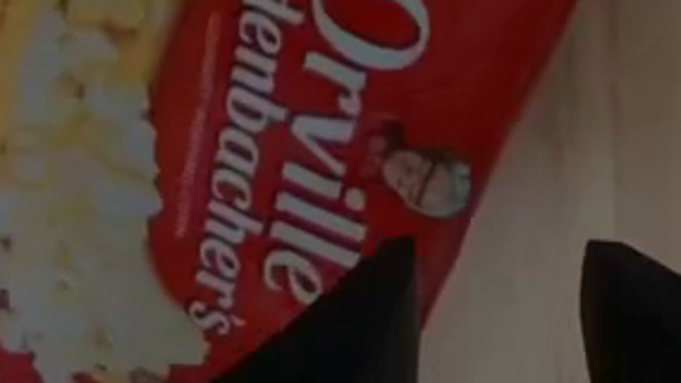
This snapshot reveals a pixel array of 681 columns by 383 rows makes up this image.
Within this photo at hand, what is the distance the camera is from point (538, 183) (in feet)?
0.462

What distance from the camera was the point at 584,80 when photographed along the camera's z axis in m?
0.134

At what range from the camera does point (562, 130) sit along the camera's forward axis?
137 mm

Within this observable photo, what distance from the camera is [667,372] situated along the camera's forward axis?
0.073 m

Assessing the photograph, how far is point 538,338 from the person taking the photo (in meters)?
0.150

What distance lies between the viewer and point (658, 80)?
0.432 ft

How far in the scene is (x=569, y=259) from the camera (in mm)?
145

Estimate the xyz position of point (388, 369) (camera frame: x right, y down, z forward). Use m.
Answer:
(0.005, 0.018, 0.082)

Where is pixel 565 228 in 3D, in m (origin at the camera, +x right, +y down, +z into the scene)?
(0.043, 0.007, 0.143)

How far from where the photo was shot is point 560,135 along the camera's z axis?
0.138 metres

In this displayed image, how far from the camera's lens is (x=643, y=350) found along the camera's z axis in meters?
0.078
